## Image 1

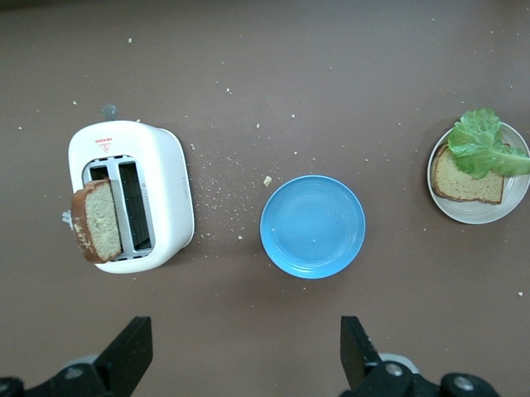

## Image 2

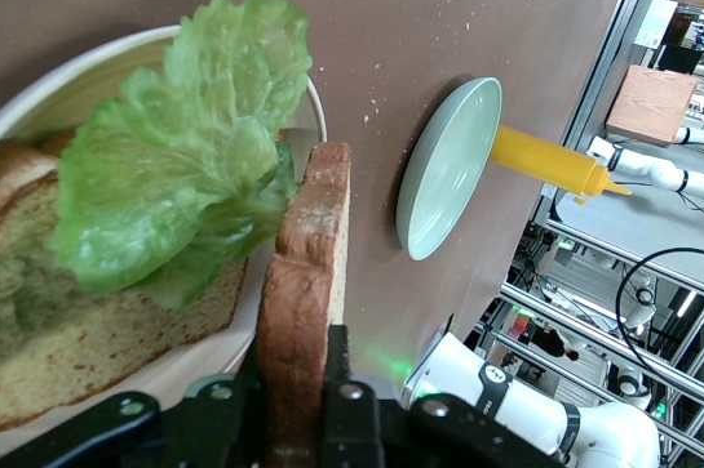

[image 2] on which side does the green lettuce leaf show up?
left
